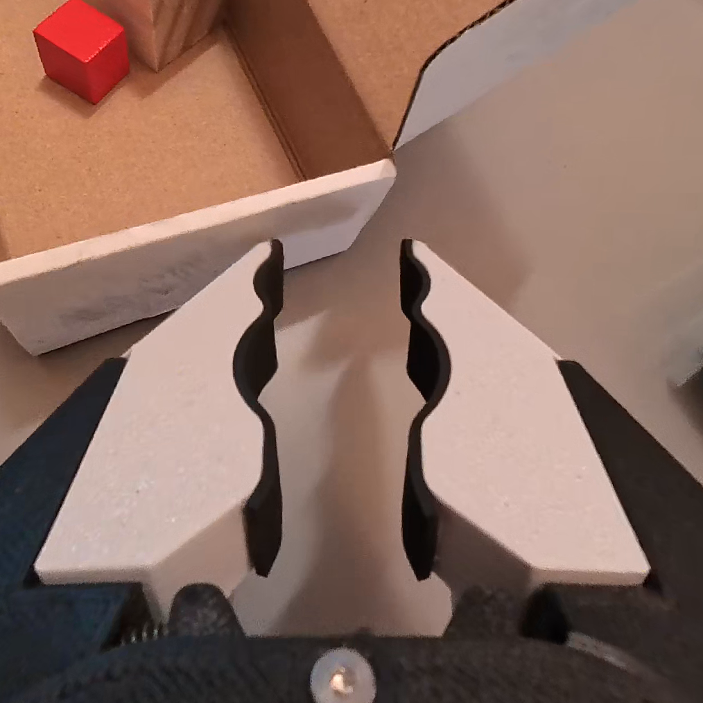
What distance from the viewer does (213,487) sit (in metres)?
0.073

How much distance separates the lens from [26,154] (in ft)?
0.570

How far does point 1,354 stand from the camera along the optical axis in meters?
0.159

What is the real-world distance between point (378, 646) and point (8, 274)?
0.103m

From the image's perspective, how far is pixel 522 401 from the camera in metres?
0.087

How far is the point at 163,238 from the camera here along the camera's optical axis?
124 millimetres

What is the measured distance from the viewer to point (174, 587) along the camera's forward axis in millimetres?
67

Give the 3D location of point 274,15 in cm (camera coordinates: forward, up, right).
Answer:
(17.0, 11.0, -2.5)

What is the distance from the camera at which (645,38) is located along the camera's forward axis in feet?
0.881

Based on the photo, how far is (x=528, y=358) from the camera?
0.095 metres

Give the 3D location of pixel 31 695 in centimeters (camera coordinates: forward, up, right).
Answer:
(5.2, -3.0, -2.8)

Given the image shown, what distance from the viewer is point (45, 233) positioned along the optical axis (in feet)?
0.555

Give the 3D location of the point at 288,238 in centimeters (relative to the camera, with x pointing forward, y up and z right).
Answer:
(15.7, 3.3, -1.8)
